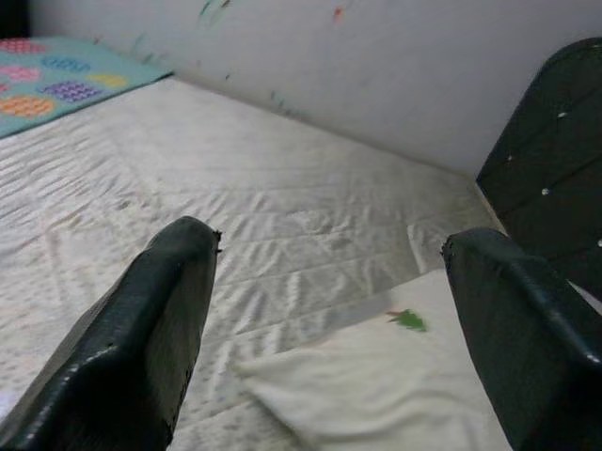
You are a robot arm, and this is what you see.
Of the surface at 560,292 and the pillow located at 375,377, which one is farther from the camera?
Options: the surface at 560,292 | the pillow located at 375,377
the pillow located at 375,377
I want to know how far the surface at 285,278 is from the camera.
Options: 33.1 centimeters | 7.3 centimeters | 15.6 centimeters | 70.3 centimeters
70.3 centimeters
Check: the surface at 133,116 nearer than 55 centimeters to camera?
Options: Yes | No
No
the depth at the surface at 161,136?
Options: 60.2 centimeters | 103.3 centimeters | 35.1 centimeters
103.3 centimeters
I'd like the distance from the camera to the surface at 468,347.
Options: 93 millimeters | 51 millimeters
93 millimeters
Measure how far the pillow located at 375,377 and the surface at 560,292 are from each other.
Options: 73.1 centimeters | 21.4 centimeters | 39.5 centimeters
39.5 centimeters
